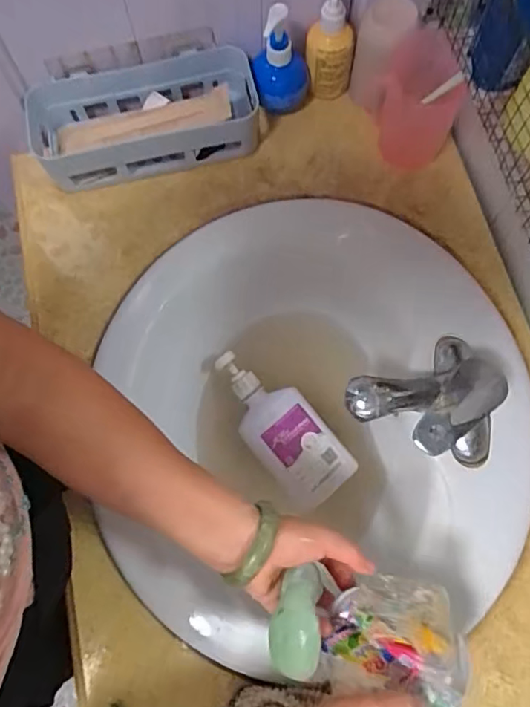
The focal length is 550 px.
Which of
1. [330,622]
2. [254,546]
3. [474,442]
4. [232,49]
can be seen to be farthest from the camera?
[232,49]

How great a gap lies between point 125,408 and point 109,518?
164mm

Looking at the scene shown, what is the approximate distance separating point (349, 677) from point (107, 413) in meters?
0.269

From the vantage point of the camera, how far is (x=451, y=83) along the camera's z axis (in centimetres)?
54.8

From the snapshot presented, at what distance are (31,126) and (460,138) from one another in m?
0.486

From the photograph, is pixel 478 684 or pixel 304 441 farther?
pixel 304 441

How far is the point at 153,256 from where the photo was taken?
61.2 centimetres

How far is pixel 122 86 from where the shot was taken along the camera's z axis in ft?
2.023

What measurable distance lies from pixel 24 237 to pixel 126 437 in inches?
14.33

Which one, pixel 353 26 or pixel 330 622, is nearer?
pixel 330 622

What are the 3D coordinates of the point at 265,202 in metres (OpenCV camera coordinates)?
(0.000, -0.173, 0.624)

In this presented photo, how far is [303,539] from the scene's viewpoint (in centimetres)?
43.2

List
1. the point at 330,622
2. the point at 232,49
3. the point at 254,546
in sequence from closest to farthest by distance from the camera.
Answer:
the point at 254,546
the point at 330,622
the point at 232,49

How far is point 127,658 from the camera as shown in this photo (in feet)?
1.636

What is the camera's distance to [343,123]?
2.089 feet

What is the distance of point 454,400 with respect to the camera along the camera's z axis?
1.692 feet

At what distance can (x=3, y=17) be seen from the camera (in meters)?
0.523

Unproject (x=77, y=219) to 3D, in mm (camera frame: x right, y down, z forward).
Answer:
(-216, -154, 628)

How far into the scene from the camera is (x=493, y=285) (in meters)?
0.597

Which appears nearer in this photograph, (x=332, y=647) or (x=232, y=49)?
(x=332, y=647)

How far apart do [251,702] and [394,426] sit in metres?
0.288

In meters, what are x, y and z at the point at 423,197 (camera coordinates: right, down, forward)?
(0.179, -0.177, 0.618)

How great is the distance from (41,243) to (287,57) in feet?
1.123
